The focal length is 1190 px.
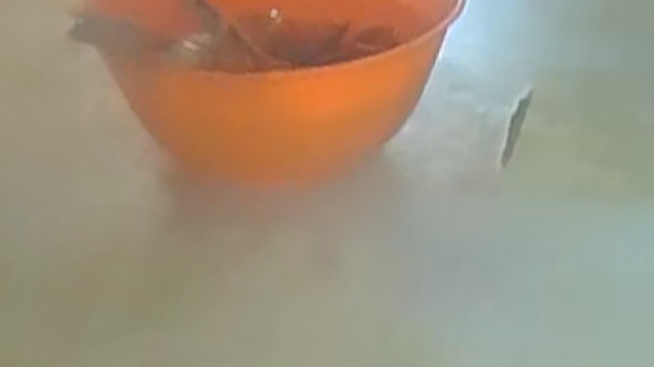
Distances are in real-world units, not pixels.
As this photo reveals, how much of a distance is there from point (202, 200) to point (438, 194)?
112 millimetres

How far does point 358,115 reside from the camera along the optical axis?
0.552 metres

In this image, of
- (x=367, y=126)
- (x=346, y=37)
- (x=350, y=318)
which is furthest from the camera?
(x=346, y=37)

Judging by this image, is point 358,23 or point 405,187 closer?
point 405,187

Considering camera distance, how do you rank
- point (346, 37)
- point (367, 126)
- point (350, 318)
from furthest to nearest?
point (346, 37) > point (367, 126) > point (350, 318)

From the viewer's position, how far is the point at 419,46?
529 millimetres

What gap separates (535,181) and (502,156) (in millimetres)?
26

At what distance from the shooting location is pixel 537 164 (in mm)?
584

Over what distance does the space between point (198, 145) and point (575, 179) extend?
18.1 cm

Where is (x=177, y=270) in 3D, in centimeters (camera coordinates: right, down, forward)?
(-6.8, 4.0, 54.6)

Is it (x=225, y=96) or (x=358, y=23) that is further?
(x=358, y=23)

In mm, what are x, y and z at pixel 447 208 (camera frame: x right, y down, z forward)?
(57, 12, 562)

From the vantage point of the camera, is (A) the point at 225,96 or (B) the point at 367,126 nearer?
(A) the point at 225,96

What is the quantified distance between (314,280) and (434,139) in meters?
0.122

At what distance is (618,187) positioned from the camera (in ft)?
1.843

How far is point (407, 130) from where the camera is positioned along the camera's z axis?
0.609m

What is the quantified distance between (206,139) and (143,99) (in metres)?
0.033

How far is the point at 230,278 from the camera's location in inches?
21.09

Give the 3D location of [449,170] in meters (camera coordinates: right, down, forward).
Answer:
(0.060, -0.007, 0.586)

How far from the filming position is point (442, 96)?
2.151 feet

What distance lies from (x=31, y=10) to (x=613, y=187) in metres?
0.423

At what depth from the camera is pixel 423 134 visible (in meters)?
0.611

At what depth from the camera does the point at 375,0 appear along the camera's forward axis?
64.0cm
